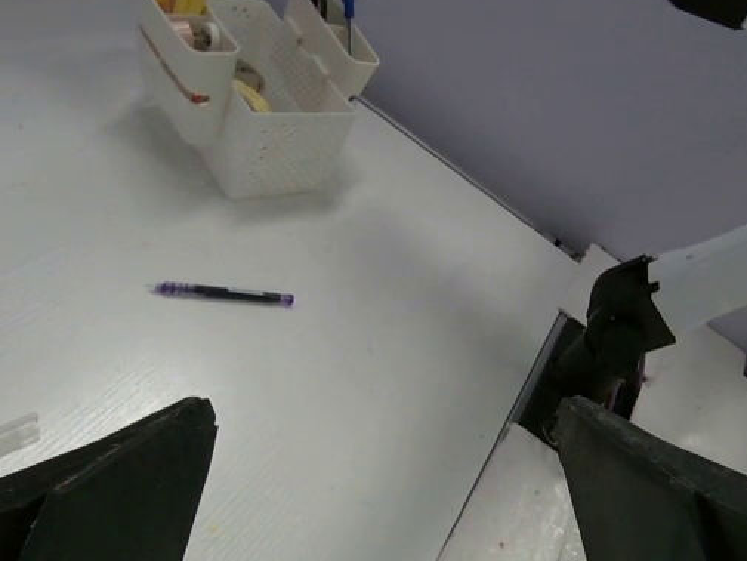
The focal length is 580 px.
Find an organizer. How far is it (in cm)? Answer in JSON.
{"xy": [278, 151], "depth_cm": 55.4}
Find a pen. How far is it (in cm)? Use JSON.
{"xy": [167, 287], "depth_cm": 47.3}
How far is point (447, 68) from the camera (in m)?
0.789
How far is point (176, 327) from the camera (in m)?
0.458
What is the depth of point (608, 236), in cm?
81.3
